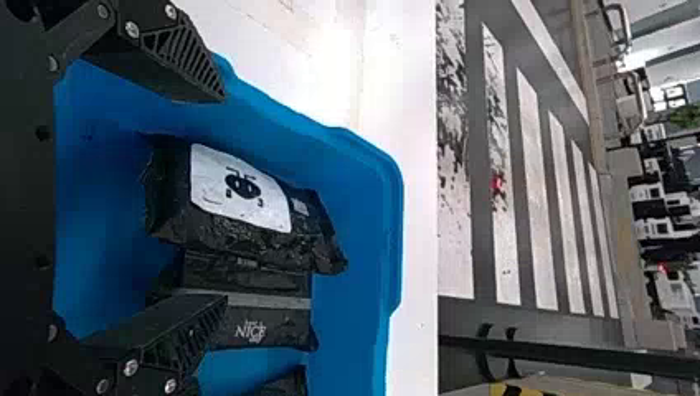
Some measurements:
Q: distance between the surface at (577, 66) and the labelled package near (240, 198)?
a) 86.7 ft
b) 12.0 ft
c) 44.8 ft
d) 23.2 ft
d
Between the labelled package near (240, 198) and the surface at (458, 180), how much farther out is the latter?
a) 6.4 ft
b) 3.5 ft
a
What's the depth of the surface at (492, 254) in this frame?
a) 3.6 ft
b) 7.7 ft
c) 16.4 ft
b
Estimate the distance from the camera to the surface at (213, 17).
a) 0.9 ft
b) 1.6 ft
a
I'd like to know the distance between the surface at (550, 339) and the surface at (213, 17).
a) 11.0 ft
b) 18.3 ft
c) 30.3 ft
a
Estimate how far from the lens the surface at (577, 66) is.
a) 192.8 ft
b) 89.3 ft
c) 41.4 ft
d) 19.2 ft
d
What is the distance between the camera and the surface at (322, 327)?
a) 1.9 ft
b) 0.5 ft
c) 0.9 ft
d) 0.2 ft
c
